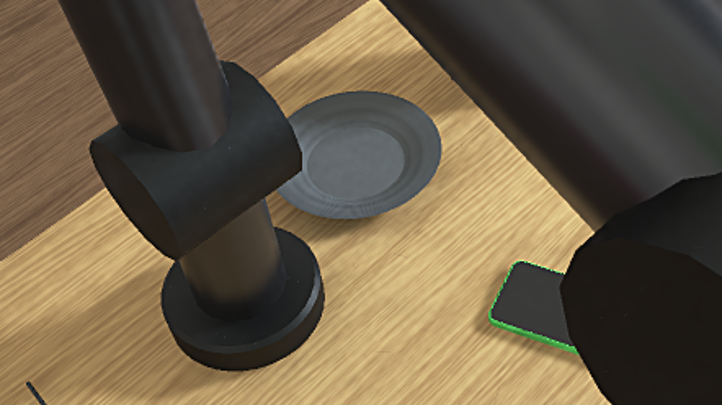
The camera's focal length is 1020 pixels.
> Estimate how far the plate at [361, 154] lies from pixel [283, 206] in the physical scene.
9.1 centimeters
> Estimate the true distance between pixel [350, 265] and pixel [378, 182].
9.5 centimeters
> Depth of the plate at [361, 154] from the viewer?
97.0 centimeters
